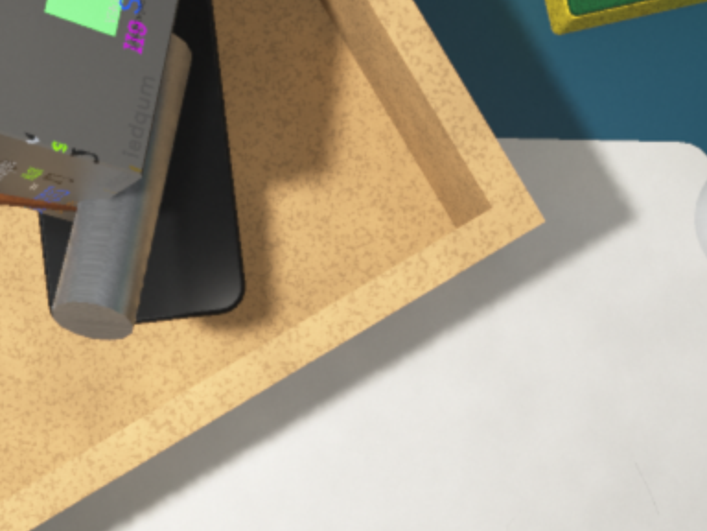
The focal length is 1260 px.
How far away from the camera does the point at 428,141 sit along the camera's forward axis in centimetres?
46.7

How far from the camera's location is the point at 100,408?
1.600 feet

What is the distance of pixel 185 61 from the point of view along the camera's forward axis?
0.448m

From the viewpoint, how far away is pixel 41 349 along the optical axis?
1.600ft

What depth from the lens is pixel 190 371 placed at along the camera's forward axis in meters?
0.492

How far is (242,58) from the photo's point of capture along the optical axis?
0.503 metres

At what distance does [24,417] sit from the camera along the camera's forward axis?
1.591 feet

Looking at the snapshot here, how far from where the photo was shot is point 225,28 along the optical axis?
1.652 ft

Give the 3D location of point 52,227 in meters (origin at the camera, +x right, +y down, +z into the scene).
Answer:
(-0.117, -0.015, 0.484)

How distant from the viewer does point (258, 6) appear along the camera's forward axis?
19.90 inches

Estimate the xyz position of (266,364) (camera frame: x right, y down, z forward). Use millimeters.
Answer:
(-30, 33, 423)

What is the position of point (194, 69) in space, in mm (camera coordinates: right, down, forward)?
(-62, -77, 493)
